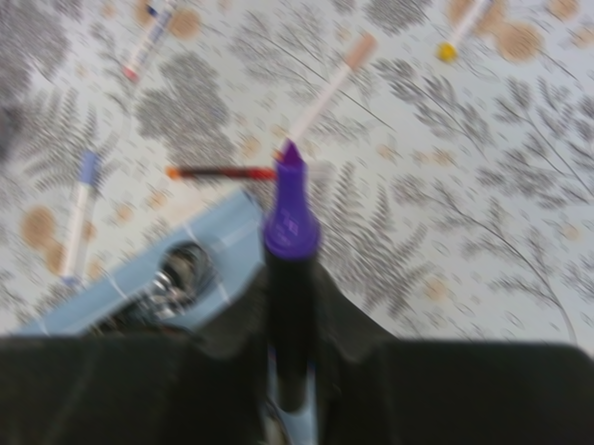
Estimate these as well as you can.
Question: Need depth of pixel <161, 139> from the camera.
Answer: 0.327 meters

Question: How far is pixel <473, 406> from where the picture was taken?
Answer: 0.031 meters

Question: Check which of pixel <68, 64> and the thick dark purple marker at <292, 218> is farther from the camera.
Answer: pixel <68, 64>

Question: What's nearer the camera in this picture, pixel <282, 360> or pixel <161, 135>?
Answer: pixel <282, 360>

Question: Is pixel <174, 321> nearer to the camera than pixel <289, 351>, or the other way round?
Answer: pixel <289, 351>

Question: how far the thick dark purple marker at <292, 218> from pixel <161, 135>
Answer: 0.275 meters

